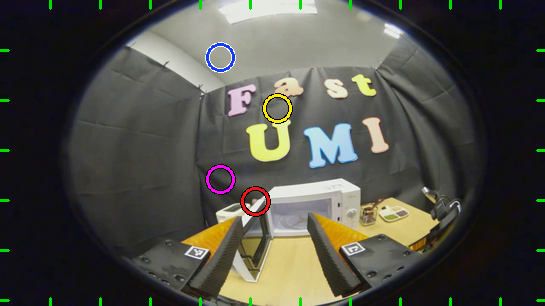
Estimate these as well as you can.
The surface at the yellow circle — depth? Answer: 1.043m
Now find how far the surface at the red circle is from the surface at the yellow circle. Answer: 0.797m
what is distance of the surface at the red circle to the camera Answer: 0.725m
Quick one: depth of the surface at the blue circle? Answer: 1.694m
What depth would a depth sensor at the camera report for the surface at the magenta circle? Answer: 1.025m
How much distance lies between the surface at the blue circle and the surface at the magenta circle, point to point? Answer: 2.358m
